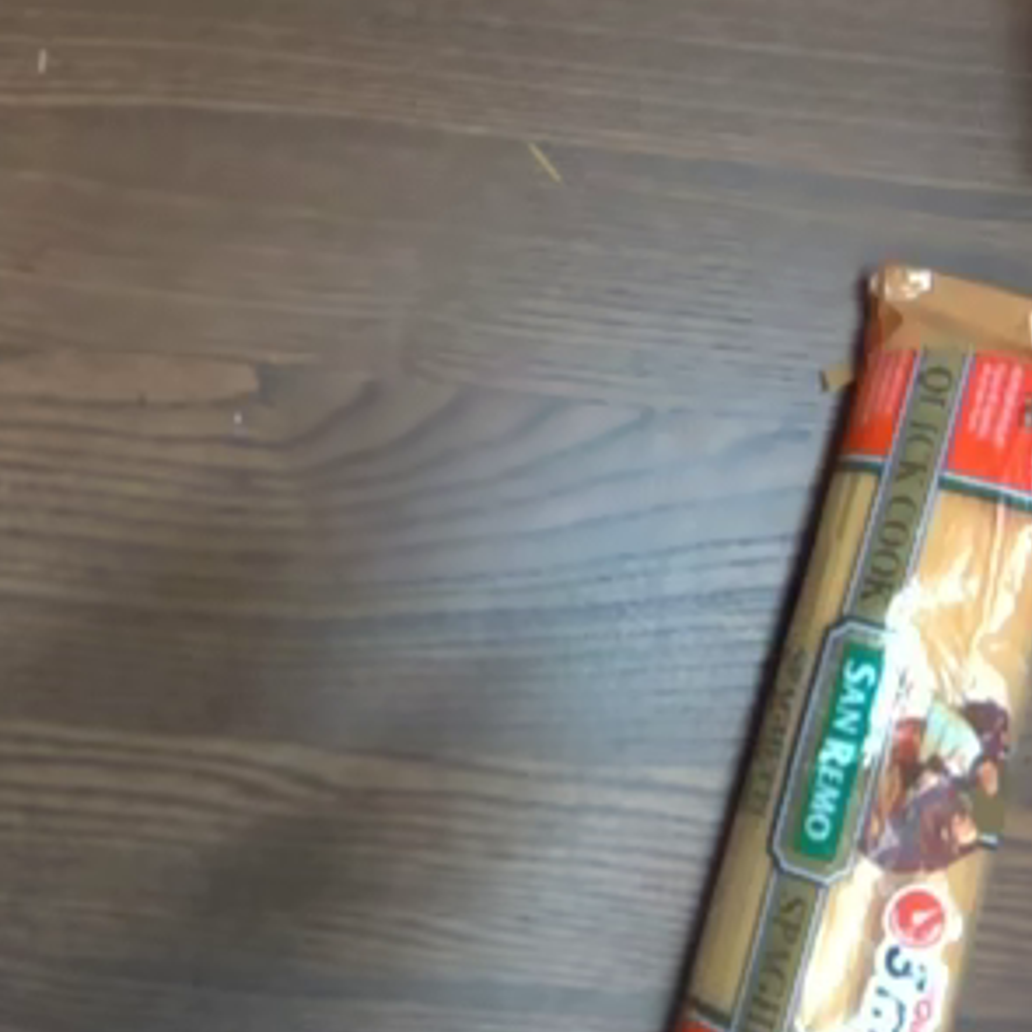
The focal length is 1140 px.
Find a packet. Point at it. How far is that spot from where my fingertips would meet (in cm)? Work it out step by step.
Where the fingertips would meet: at (523, 937), depth ≈ 9.5 cm
Packet: at (998, 379), depth ≈ 35.9 cm
Ahead = object depth - fingertip depth = 35.9 - 9.5 = 26.4 cm
Right of the fingertips ≈ 14.8 cm
Down from the fingertips ≈ -8.3 cm
Straight-line distance = sqrt(ahead^2 + right^2 + down^2) = sqrt(26.4^2 + 14.8^2 + (-8.3)^2) = 31.4 cm
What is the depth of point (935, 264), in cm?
40.4
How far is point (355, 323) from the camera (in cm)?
38.7
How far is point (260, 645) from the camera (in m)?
0.376
